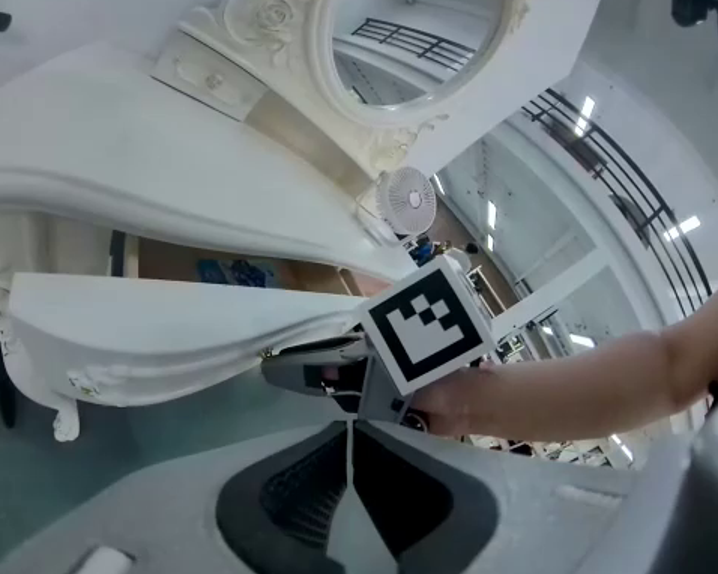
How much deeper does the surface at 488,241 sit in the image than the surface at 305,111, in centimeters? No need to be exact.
Approx. 401cm.
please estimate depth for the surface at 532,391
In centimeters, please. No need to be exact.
Approx. 12cm.
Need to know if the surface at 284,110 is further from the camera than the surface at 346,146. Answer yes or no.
No.
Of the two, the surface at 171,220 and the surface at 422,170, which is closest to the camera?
The surface at 171,220.
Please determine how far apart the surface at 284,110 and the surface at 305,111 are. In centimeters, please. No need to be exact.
Approx. 4cm.
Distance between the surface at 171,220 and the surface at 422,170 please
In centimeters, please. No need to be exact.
Approx. 97cm.
